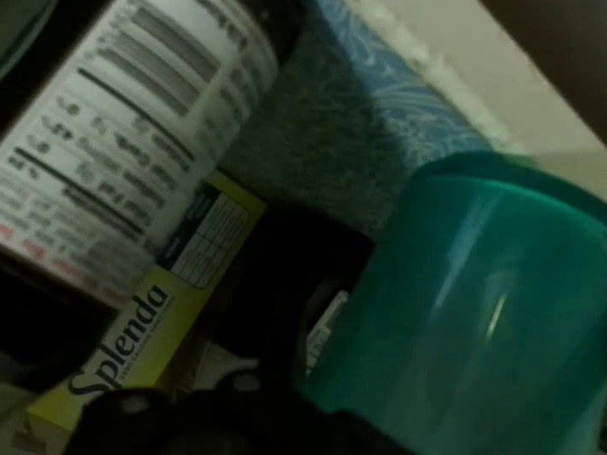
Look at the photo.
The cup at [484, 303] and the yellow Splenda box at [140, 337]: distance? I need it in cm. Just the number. 23.6
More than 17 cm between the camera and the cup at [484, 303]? No
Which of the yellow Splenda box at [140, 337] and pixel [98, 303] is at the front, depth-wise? pixel [98, 303]
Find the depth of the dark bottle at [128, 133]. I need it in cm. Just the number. 11.4
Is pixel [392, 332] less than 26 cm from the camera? Yes
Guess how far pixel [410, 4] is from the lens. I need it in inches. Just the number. 5.2
